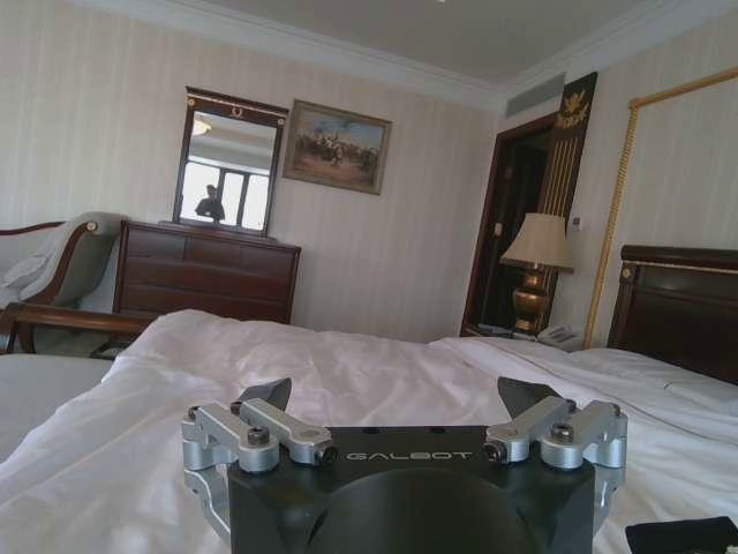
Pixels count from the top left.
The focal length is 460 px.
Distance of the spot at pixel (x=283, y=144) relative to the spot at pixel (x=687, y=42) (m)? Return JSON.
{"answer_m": 2.57}
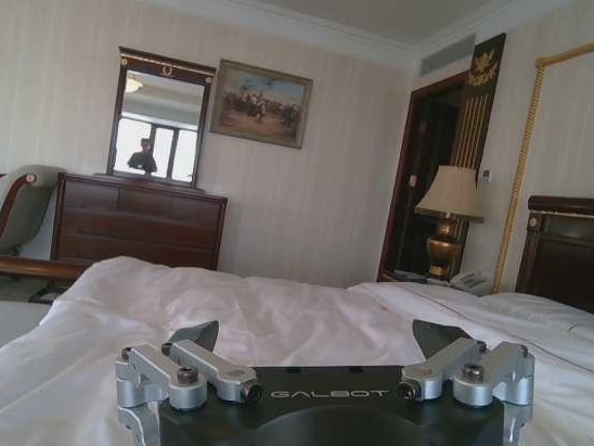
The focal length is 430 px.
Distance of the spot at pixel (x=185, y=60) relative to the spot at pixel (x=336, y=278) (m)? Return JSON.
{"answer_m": 2.27}
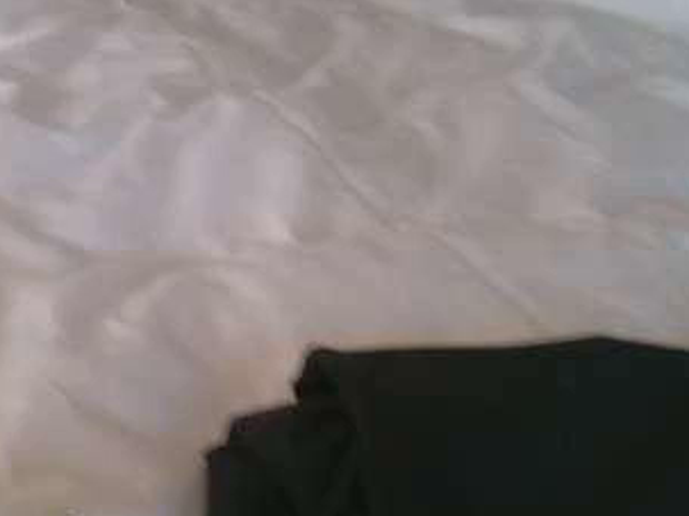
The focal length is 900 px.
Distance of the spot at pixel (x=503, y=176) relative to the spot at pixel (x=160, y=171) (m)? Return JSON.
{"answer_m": 0.20}
